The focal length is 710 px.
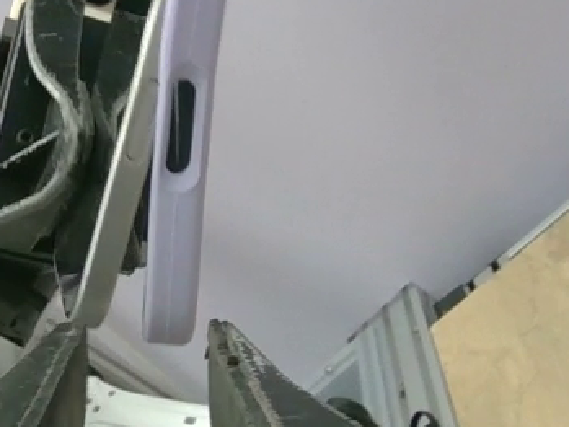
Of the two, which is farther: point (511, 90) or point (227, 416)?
point (511, 90)

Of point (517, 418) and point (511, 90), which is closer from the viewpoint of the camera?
point (517, 418)

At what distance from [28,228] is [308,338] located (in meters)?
0.63

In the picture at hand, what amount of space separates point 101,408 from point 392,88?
388mm

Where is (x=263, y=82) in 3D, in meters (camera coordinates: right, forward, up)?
(-0.024, 0.692, 0.125)

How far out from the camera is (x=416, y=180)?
72.8 centimetres

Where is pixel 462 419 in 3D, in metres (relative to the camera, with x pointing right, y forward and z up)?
(0.139, 0.597, -0.167)

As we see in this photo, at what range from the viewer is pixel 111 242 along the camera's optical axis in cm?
17.4

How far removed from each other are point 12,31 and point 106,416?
362 mm

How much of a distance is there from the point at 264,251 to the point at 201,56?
24.95 inches

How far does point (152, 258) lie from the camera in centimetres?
15.5

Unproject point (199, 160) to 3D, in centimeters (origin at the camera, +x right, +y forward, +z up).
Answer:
(-1.9, 15.3, 1.1)

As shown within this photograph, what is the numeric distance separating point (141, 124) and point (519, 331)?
0.51 m

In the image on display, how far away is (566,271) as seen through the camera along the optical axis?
61.5cm

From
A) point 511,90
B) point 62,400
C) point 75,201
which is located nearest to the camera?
point 62,400

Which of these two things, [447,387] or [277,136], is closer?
[447,387]

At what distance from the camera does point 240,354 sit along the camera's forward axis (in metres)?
0.12

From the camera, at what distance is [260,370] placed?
0.387 ft

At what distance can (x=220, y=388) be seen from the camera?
0.12 meters

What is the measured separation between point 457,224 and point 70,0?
551 mm

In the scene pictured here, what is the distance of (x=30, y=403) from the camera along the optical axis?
0.09 metres

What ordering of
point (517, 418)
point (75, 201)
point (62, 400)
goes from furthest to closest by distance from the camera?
point (517, 418)
point (75, 201)
point (62, 400)

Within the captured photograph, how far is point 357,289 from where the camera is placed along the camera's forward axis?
31.13 inches
